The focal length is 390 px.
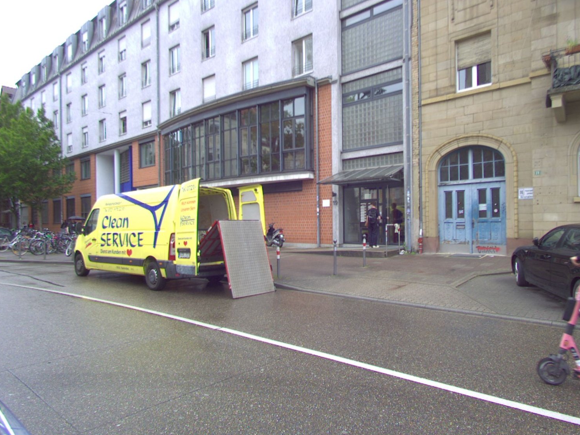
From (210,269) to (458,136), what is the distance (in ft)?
30.9

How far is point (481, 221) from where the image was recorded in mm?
12962

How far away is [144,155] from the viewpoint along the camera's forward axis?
1121 inches

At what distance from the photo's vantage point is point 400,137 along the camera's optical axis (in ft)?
49.5

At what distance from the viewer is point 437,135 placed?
13.7 m

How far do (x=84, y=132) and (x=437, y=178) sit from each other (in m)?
32.4

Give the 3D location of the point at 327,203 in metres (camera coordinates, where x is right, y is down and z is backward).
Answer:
(1.67, -0.61, -17.02)

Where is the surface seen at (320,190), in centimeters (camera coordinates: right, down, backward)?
(136, -118, -1725)

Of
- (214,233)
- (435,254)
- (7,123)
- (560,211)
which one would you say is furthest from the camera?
(7,123)

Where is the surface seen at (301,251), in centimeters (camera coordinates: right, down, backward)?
(51, 139, -1659)

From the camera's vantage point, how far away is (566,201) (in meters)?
10.7

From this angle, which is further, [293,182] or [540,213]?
[293,182]

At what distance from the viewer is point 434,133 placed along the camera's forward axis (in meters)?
13.8

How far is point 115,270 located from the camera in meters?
10.6

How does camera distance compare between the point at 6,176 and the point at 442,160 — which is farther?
the point at 6,176

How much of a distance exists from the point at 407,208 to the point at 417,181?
1067 mm

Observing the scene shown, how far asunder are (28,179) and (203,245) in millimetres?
28974

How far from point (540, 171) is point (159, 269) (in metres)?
10.9

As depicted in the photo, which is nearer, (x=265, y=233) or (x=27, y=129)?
(x=265, y=233)

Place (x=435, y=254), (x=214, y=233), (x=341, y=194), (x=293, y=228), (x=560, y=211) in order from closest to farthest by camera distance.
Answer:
(x=214, y=233), (x=560, y=211), (x=435, y=254), (x=341, y=194), (x=293, y=228)

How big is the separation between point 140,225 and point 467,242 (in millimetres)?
10485

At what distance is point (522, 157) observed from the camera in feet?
38.9

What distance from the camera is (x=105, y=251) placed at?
36.0 ft
